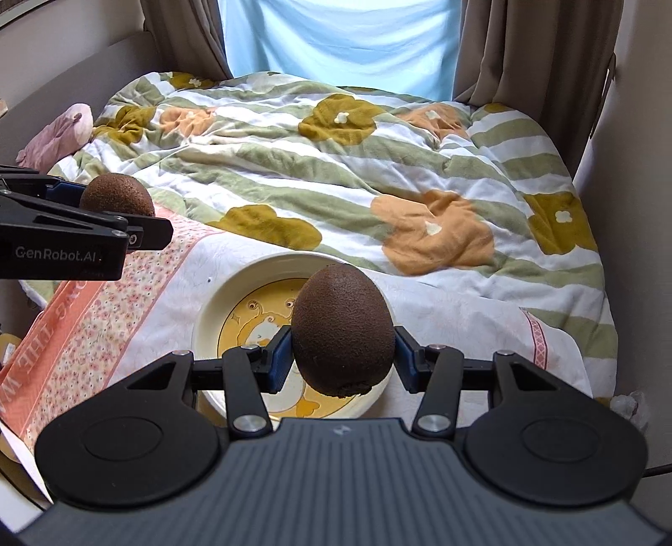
Let's figure out how wide the kiwi at (341, 321) is. Tell me briefly. Answer: 4 cm or so.
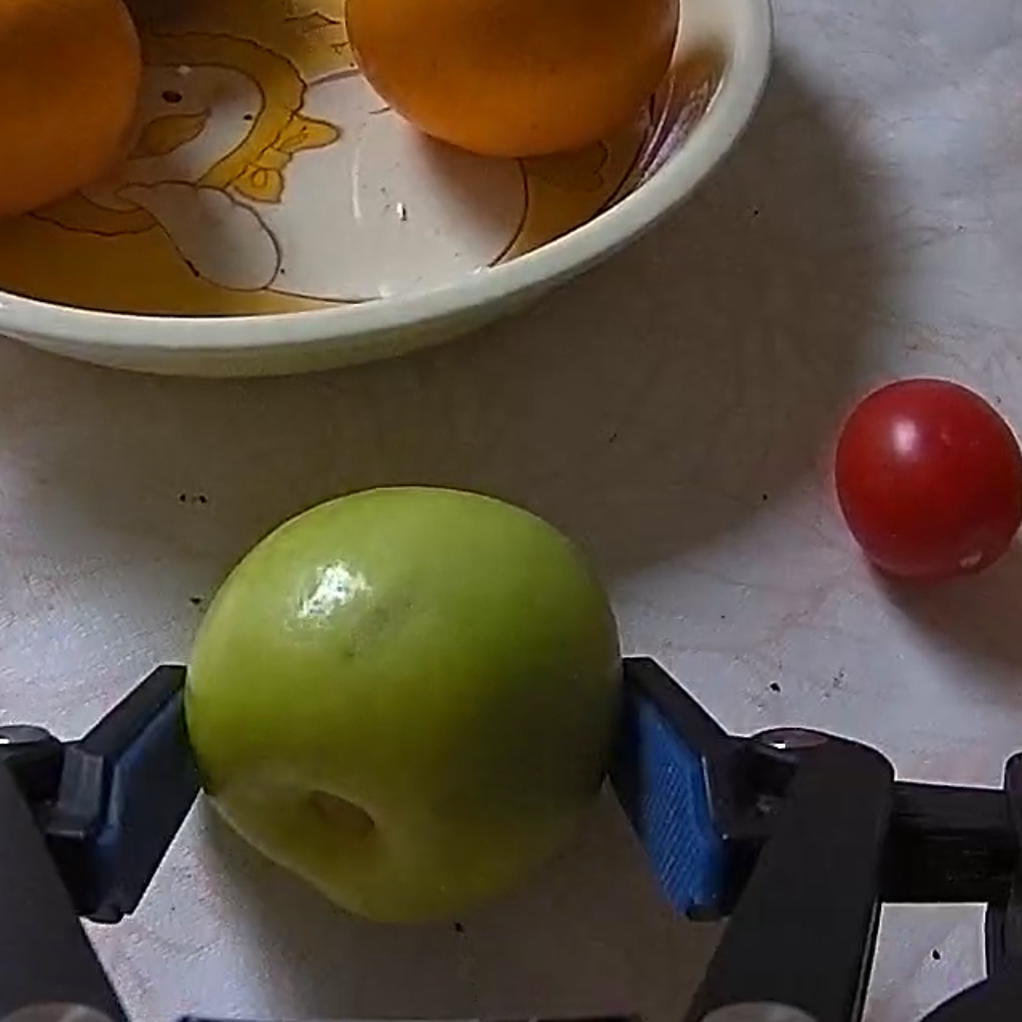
Let's figure out how wide the green apple at (403, 685) is. Tell me briefly. Answer: 5 cm or so.
